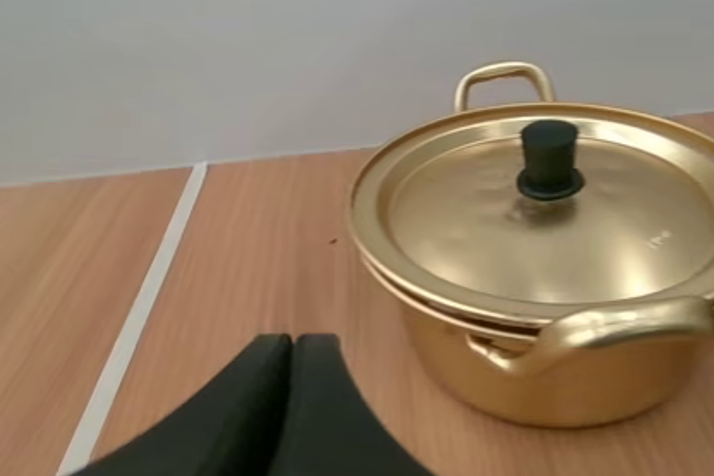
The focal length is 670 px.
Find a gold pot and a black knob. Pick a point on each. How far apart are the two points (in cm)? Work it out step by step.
Gold pot: at (565, 263), depth ≈ 24.1 cm
Black knob: at (551, 160), depth ≈ 26.1 cm
Gap in the image plane ≈ 3.9 cm
Depth gap = 26.1 − 24.1 = 2.0 cm
Total distance = √(gap in the image plane² + depth gap²) = √(3.9² + 2.0²) = 4.4 cm
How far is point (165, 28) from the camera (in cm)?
44.9
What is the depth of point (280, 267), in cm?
38.3
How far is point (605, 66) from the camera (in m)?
0.46
